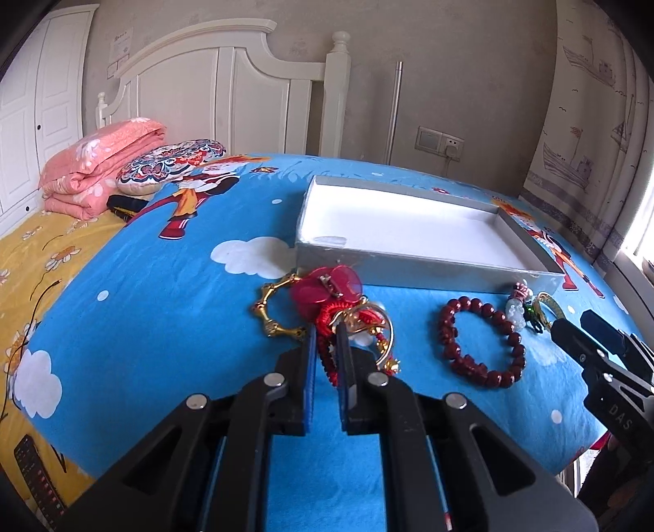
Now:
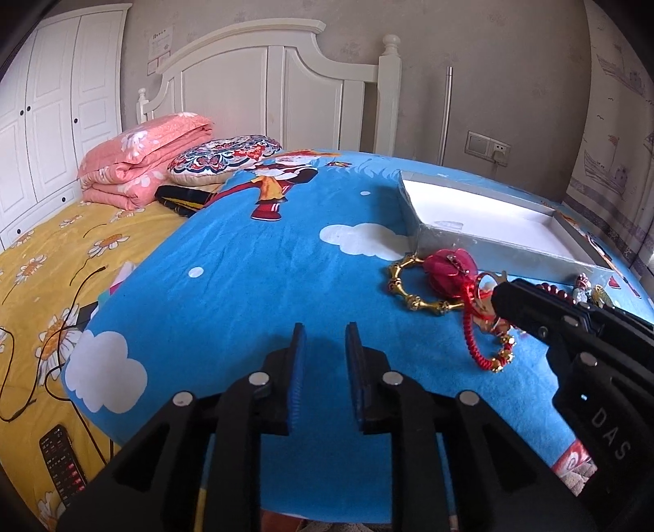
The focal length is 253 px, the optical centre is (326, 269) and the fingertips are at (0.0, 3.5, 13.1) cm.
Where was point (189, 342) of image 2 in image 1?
[86, 362]
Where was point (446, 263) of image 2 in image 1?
[317, 285]
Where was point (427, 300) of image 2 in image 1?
[286, 326]
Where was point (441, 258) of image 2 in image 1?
[313, 279]
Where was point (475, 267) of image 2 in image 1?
[360, 286]
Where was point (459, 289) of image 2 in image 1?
[318, 316]
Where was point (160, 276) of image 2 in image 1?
[77, 300]
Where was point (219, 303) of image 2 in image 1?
[111, 326]
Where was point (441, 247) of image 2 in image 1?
[322, 264]
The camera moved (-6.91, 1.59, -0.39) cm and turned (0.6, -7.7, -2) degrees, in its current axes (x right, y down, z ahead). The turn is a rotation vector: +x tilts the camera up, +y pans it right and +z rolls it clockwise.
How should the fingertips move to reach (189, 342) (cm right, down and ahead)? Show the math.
In image 1: (86, 362)
Lens distortion: too large to triangulate
Depth ≈ 12.7 cm
Right of the camera ≈ -8.0 cm
Down from the camera ≈ 4.2 cm
From the fingertips = (right, down, depth) − fingertips = (-8.0, 4.2, 12.7) − (0.0, 3.5, 13.1) = (-8.0, 0.7, -0.4) cm
Would the fingertips close on that exact spot? no
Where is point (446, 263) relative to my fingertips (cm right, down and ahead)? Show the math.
In image 1: (317, 285)
Lens distortion: too large to triangulate
Depth ≈ 16.3 cm
Right of the camera ≈ 8.5 cm
Down from the camera ≈ -0.4 cm
From the fingertips = (right, down, depth) − fingertips = (8.5, -0.4, 16.3) − (0.0, 3.5, 13.1) = (8.5, -3.9, 3.2) cm
Would the fingertips close on that exact spot? no
